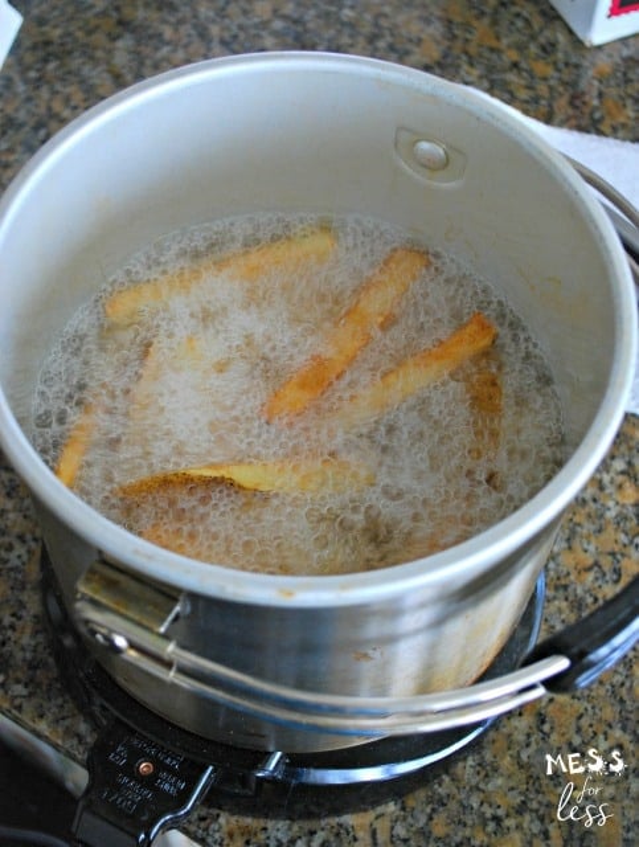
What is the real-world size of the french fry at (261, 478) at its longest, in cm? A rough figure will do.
9

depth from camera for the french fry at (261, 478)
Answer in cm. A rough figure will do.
52

